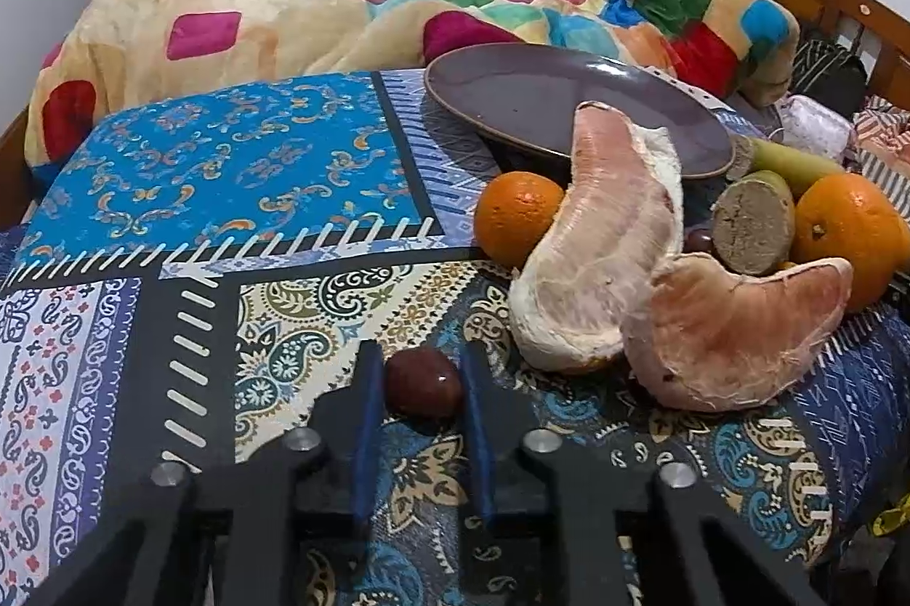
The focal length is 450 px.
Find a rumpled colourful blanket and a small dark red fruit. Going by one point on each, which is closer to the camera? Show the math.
Rumpled colourful blanket: at (351, 7), depth: about 50.7 cm
Small dark red fruit: at (424, 392), depth: about 11.2 cm
Comparison: 11.2 < 50.7
Closer: small dark red fruit
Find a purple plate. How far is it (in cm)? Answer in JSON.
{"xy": [533, 94], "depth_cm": 27.7}
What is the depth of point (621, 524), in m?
0.061
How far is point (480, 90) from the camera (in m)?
0.270
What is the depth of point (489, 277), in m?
0.160
